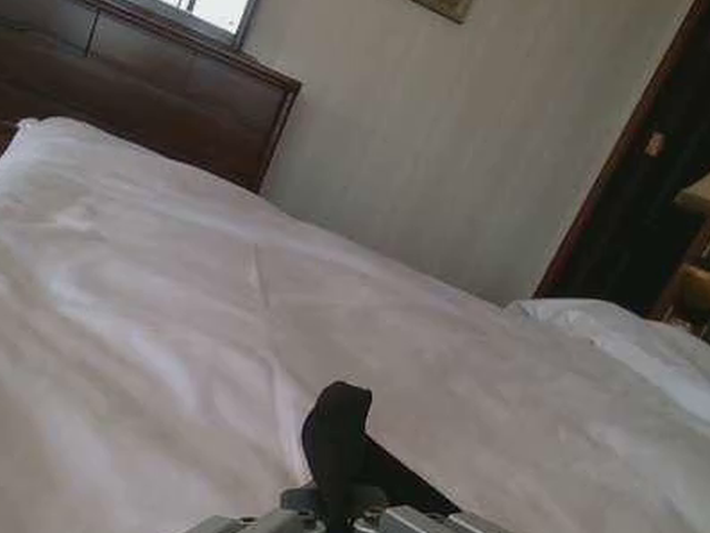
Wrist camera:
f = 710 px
Comparing how far the spot at pixel 616,326 and the spot at pixel 680,186 are from the camera, the farther is the spot at pixel 680,186.
Of the spot at pixel 498,215 and the spot at pixel 701,317, the shallower in depth is the spot at pixel 701,317.
The spot at pixel 118,480 appears at a camera distance of 0.31 m.
Looking at the spot at pixel 444,9 and the spot at pixel 76,13, the camera sits closer to the spot at pixel 76,13.
The real-world distance between the spot at pixel 701,317 and the spot at pixel 444,9 is approximately 1.69 m.
Measured in 3D, the distance from the spot at pixel 498,215 to the spot at pixel 680,186 is 0.81 m.
